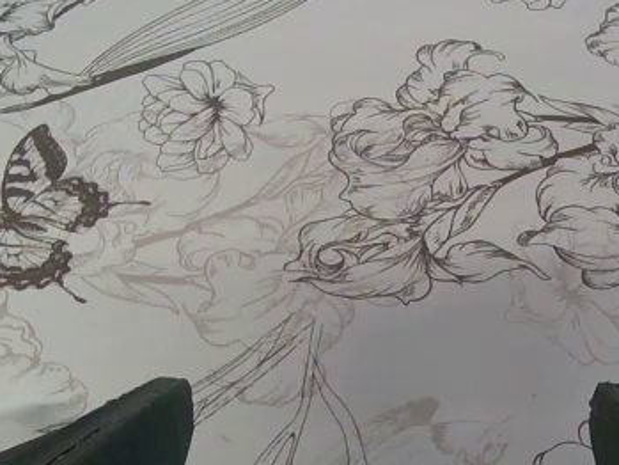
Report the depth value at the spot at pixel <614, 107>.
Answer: 0.291 meters
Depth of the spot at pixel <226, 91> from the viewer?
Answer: 0.310 meters
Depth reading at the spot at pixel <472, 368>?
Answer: 0.226 meters
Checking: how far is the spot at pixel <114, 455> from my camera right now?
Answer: 0.107 meters
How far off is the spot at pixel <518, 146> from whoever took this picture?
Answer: 0.282 meters
